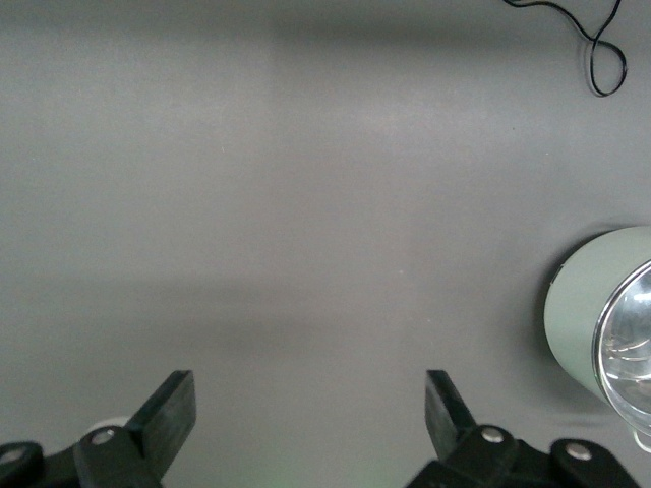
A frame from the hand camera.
**In terms of depth, which comes first from the camera: the point at <92, 38> or the point at <211, 473>?
(a) the point at <92, 38>
(b) the point at <211, 473>**
(a) the point at <92, 38>

**Which is closest to the camera between the point at <439, 380> and the point at <461, 109>?
(a) the point at <461, 109>
(b) the point at <439, 380>**
(b) the point at <439, 380>

**What depth would a depth sensor at the camera report for the point at <35, 139>?
(a) 0.068m
(b) 0.275m
(c) 0.553m
(d) 0.137m**
(c) 0.553m

**What's the depth of the point at <309, 230> in this frame?
(a) 0.242m
(b) 0.372m
(c) 0.572m**
(c) 0.572m

